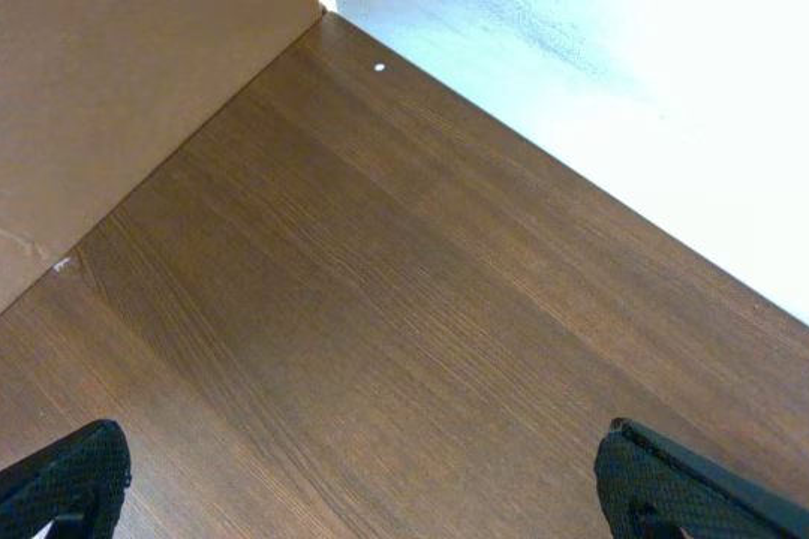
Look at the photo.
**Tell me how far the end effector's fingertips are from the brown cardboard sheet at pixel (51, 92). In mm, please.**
around 433 mm

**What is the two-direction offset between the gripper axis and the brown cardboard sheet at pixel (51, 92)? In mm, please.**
261 mm left / 31 mm up

